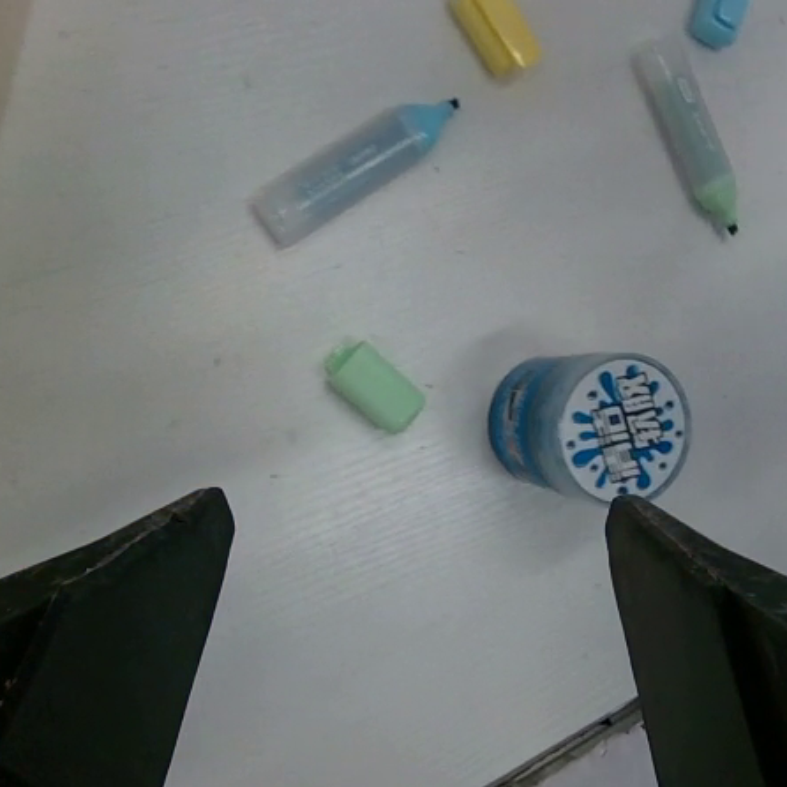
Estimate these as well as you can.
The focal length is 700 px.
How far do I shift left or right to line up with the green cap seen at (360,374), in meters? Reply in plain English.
The left/right gap between the gripper fingers and the green cap seen at (360,374) measures 0.029 m to the left.
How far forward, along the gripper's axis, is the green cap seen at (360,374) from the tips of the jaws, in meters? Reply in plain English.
Looking down the gripper's axis, the fingertips are behind the green cap seen at (360,374) by 0.124 m.
